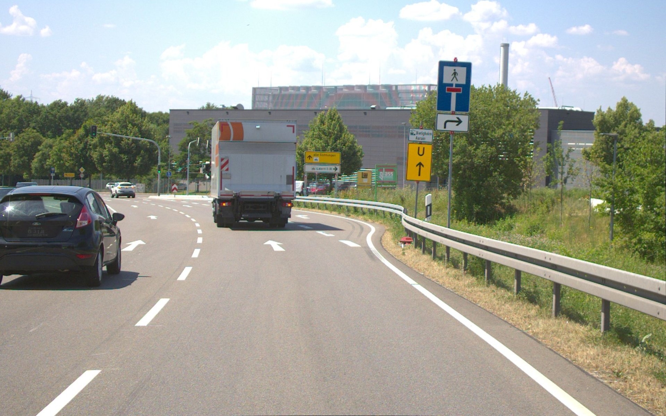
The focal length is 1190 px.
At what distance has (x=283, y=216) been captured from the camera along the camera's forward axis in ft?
126

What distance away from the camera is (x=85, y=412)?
7930mm

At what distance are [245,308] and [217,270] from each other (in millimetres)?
5898

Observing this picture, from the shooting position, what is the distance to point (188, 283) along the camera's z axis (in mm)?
17919

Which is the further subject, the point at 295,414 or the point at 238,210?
the point at 238,210

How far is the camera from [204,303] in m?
14.9

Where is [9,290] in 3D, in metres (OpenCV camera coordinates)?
(-4.48, 1.20, 16.54)

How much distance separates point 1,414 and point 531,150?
55.8m

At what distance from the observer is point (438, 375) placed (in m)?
9.54

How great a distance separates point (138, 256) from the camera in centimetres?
2429

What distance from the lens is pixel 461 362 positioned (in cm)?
1024

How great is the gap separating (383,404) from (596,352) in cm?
318

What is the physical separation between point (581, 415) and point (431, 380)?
5.41ft

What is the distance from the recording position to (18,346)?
11038 millimetres

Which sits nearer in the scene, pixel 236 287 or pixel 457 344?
pixel 457 344

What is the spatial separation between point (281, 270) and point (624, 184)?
24422mm

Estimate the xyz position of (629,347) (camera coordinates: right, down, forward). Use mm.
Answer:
(2792, 1331, 11106)

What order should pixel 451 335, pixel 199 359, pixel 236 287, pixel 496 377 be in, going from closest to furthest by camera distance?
pixel 496 377 → pixel 199 359 → pixel 451 335 → pixel 236 287

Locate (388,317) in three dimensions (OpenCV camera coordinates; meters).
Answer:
(0.66, 1.29, 13.52)

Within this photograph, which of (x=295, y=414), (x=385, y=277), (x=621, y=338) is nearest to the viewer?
(x=295, y=414)

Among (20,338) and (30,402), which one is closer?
(30,402)

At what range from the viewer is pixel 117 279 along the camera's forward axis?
61.6ft

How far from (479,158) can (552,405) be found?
53391mm
